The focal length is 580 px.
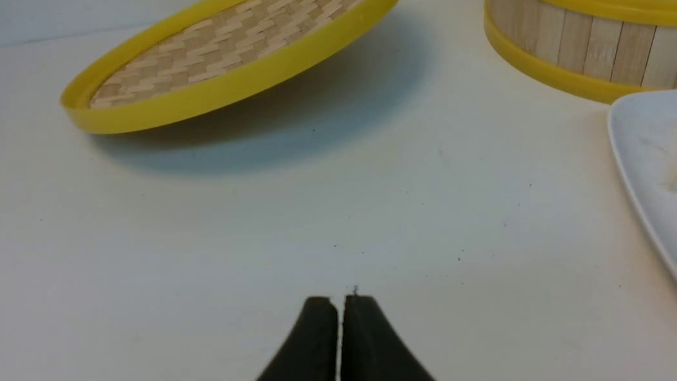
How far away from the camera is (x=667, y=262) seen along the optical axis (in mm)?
258

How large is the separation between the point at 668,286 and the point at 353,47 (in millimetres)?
292

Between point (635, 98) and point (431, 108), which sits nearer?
point (635, 98)

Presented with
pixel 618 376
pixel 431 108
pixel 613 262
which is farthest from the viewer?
pixel 431 108

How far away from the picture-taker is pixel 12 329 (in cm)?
28.7

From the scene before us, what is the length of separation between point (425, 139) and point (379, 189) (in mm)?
55

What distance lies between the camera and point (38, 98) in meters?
0.460

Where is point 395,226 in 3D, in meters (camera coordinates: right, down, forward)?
(0.031, 0.020, 0.315)

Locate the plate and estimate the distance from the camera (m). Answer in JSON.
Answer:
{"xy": [657, 236], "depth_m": 0.269}

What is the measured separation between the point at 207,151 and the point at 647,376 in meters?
0.276

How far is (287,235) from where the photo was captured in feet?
1.043

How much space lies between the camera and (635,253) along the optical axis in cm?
28.7

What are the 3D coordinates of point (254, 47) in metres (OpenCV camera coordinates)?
(-0.063, -0.108, 0.438)

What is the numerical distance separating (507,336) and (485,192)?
0.095 m

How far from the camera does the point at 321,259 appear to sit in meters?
0.302

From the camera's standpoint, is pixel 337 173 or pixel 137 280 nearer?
pixel 137 280

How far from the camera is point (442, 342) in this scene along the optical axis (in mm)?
259

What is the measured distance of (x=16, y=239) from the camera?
33.6 cm
